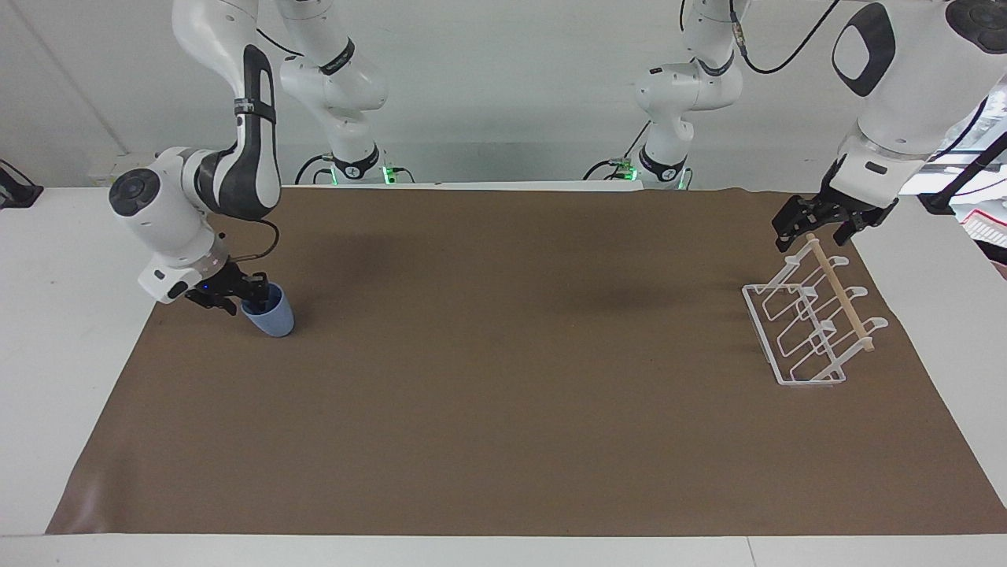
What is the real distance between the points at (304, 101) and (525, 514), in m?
0.996
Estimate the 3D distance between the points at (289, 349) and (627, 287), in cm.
72.2
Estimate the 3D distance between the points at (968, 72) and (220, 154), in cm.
89.8
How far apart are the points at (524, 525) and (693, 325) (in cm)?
52.6
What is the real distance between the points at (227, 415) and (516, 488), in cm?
54.4
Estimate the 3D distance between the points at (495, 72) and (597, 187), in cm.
66.7
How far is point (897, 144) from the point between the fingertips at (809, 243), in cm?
22.7
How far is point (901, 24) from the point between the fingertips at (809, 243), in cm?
31.3
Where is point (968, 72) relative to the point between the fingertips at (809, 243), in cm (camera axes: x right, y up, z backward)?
-2.6, 13.9, 28.0
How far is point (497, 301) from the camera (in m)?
1.047
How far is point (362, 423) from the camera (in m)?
0.886
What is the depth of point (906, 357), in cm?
98.9
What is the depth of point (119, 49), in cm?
153.3
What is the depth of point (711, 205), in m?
1.217
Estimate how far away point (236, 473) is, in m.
0.831
